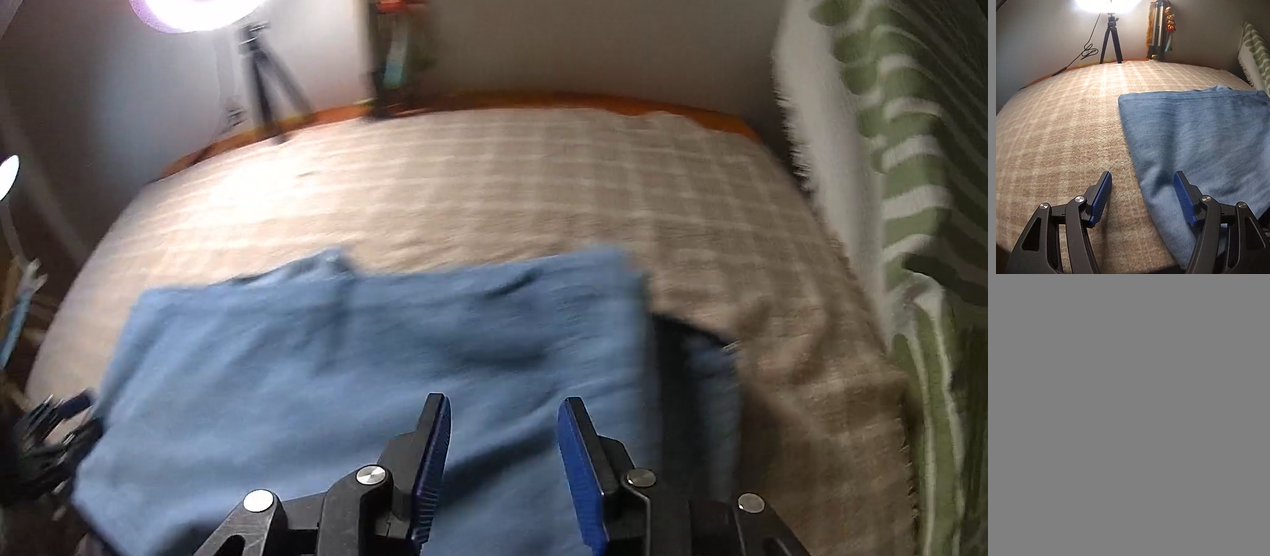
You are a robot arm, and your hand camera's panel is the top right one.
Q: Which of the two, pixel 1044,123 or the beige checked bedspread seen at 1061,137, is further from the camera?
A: pixel 1044,123
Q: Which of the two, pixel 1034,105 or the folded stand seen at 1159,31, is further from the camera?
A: the folded stand seen at 1159,31
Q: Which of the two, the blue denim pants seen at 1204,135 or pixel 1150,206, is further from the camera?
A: the blue denim pants seen at 1204,135
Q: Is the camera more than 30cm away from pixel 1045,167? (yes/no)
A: no
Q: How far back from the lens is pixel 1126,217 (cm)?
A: 9cm
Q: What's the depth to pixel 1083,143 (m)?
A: 0.15m
